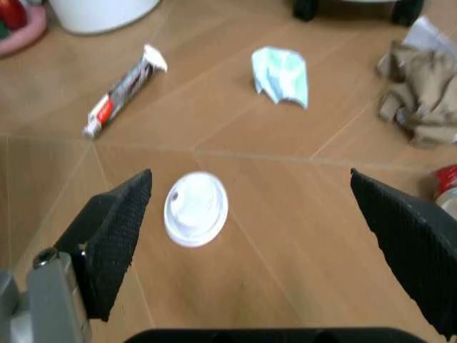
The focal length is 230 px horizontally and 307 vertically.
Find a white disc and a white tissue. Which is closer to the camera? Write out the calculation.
White disc: at (196, 206), depth ≈ 33.4 cm
White tissue: at (280, 75), depth ≈ 44.2 cm
Comparison: 33.4 < 44.2
Closer: white disc
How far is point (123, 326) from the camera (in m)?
0.275
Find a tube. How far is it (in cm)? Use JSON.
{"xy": [123, 92], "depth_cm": 47.0}
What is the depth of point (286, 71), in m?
0.445
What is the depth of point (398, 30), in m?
0.537
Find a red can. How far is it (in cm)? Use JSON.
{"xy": [448, 189], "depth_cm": 28.1}
